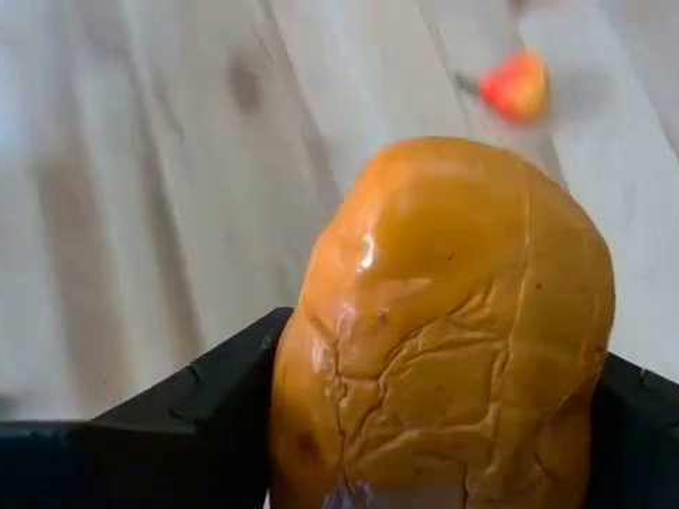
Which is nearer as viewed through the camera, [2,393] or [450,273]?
[450,273]

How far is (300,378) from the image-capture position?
7.0 cm

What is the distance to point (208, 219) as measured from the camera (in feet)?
0.887

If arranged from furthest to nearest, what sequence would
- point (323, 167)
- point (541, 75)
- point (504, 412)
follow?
point (323, 167)
point (541, 75)
point (504, 412)

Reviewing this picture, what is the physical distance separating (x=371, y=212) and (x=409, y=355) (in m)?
0.022

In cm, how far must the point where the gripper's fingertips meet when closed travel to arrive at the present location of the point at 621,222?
17.2

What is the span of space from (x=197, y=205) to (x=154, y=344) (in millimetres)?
83

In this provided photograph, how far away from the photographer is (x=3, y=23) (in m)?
0.331

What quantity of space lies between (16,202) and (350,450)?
0.324 m

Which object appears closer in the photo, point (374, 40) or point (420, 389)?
point (420, 389)

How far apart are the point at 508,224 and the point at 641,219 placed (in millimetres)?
197

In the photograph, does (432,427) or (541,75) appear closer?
(432,427)

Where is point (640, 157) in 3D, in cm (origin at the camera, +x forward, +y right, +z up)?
(22.3, 15.2, 4.9)

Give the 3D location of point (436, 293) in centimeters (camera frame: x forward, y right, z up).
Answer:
(6.4, 1.4, -0.6)

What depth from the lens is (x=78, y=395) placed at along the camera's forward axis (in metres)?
0.270

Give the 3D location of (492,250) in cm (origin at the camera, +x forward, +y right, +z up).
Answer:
(6.5, 2.2, 0.1)

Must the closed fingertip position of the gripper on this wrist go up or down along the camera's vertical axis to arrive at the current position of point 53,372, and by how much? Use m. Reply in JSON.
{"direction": "down", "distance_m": 0.050}

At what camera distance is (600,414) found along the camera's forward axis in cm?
7.0

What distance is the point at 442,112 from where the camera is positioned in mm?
250

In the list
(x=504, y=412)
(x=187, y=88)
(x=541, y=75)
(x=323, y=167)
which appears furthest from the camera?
(x=187, y=88)

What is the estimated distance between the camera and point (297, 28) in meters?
0.279

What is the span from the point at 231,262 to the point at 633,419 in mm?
226

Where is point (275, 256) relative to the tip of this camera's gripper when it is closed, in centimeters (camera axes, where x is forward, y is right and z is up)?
(14.9, -5.0, 1.9)

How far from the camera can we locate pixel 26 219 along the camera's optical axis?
0.298 m

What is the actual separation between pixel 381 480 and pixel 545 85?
0.704 ft

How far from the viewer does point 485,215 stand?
0.218ft

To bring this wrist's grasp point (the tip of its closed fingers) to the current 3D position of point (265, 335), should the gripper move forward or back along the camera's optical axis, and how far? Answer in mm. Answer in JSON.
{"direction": "back", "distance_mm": 19}
